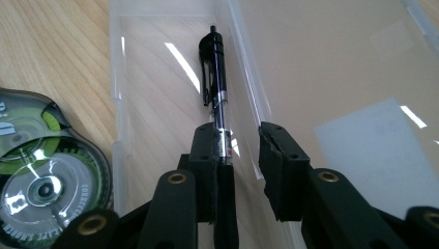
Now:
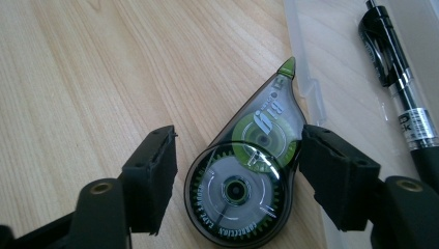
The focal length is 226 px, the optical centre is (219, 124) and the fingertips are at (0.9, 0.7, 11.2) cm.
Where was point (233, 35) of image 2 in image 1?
[61, 30]
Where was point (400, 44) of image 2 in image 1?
[224, 69]
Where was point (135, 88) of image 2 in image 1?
out of view
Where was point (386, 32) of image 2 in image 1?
[215, 57]
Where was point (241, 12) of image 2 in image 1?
[77, 8]
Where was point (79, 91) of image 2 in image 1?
out of view
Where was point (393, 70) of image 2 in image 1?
[213, 90]
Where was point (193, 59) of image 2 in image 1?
[3, 49]
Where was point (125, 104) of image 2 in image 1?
out of view
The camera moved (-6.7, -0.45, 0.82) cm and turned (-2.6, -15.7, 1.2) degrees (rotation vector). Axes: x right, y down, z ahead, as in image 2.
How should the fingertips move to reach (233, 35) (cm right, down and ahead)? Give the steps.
In image 1: (61, 30)
Lens distortion: small
With the camera's turn undone = (61, 30) rotated by (2.6, 15.7, -1.2) degrees = (136, 34)
Shift in x = 136 - 233 = -97 px
Pixels from centre = 136 - 219 = -83 px
Depth = (focal length · move right - pixels from centre · move ahead) / shift = (226 · (-6.7) - (-83) · 0.82) / (-97) = (-1514.2 - (-68.06)) / (-97) = -1446.14 / (-97) = 14.9 cm
Right of the camera = (x - centre x) · depth / focal length = (233 - 219) · 14.9 / 226 = 0.9 cm
Down from the camera = (y - centre y) · depth / focal length = (35 - 124) · 14.9 / 226 = -5.9 cm
From the fingertips = (right, down, depth) - fingertips = (0.9, -5.9, 14.9) - (0.9, 0.7, 11.2) = (0.0, -6.6, 3.7) cm
Would closing now pinch that exact spot? no
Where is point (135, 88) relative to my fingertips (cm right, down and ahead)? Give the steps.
In image 1: out of view, so can't triangulate
Depth ≈ 13.9 cm
Right of the camera = (x - centre x) · depth / focal length = (135 - 219) · 13.9 / 226 = -5.2 cm
Down from the camera = (y - centre y) · depth / focal length = (88 - 124) · 13.9 / 226 = -2.2 cm
From the fingertips = (right, down, depth) - fingertips = (-5.2, -2.2, 13.9) - (0.9, 0.7, 11.2) = (-6.1, -2.9, 2.7) cm
Would closing now pinch that exact spot? no
